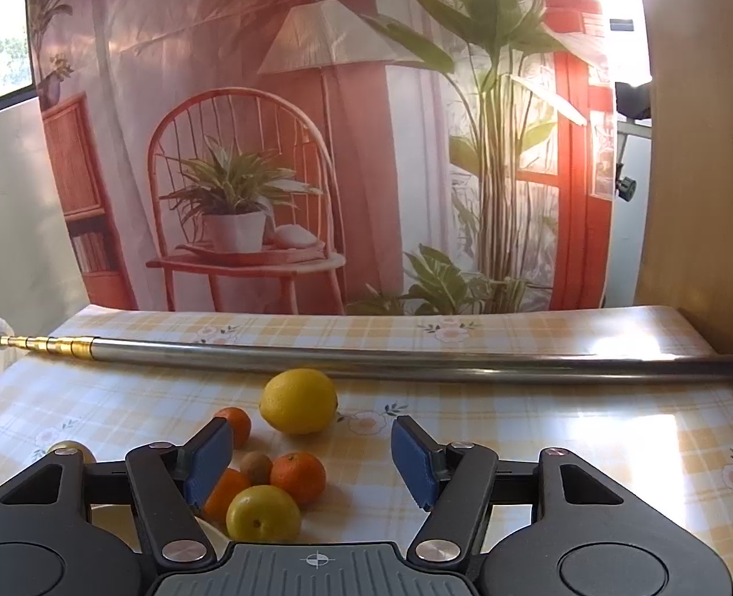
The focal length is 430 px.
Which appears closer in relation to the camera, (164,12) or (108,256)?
(164,12)

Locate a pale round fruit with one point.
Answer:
(85, 452)

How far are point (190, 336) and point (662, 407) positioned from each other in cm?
52.7

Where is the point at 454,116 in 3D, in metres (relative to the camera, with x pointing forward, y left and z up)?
(0.649, -0.150, 0.295)

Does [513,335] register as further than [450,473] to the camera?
Yes

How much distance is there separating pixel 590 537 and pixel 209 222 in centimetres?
87.0

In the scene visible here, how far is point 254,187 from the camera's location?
774 mm

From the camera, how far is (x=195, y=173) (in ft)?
2.565

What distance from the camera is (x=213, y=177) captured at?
779mm

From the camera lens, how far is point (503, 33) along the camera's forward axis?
0.566 m

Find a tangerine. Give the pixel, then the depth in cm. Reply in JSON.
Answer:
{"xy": [299, 474], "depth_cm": 26.4}

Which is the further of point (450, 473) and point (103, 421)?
point (103, 421)

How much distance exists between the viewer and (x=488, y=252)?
736 millimetres

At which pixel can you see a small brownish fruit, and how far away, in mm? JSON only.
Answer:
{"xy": [255, 467], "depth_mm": 279}

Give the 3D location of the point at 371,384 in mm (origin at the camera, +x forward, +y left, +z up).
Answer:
(392, -6, -79)

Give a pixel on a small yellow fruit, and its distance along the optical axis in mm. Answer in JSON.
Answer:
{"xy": [263, 513], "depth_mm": 220}

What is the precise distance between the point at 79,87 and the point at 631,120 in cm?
119.1

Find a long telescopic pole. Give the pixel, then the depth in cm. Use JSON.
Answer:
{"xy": [390, 361], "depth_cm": 38.4}

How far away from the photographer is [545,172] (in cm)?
64.9

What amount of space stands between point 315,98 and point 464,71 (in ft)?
0.836

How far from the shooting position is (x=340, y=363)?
393 mm

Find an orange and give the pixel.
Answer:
[223,494]

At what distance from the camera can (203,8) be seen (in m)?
0.621
